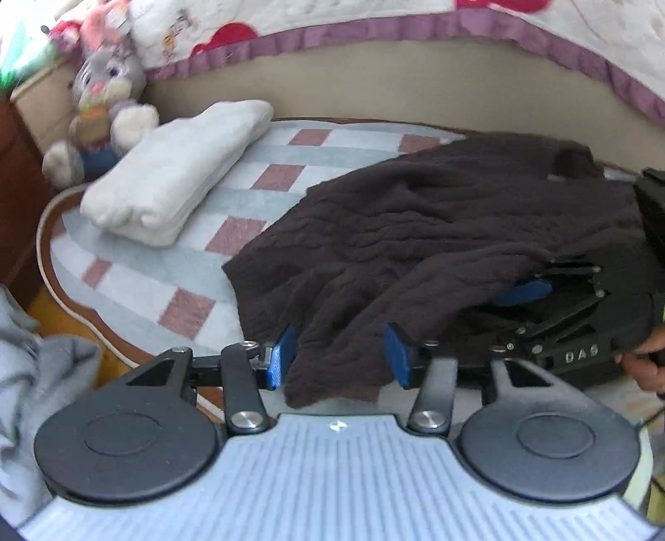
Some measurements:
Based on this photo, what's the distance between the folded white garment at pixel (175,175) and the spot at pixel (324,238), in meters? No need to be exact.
0.25m.

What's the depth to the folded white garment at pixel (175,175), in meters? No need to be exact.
0.41m.

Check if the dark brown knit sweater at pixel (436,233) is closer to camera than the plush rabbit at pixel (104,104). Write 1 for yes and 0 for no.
1

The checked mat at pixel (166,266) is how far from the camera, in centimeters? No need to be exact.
40cm.

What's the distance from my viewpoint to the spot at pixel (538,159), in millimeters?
405mm.

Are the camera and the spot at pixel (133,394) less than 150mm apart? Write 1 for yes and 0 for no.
1

